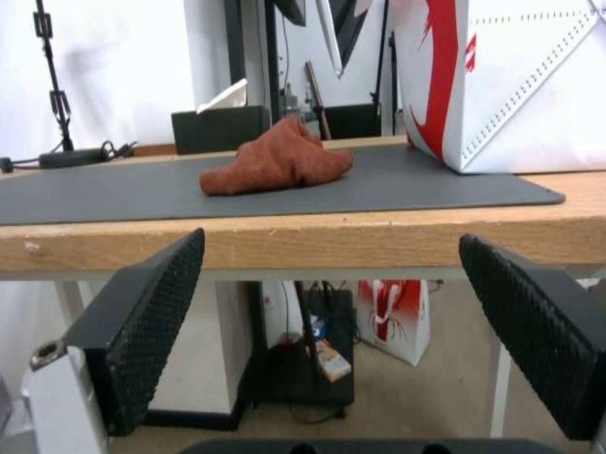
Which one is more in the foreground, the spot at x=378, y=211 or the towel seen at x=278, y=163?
The closer one is the spot at x=378, y=211.
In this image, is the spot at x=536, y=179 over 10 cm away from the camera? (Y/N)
Y.
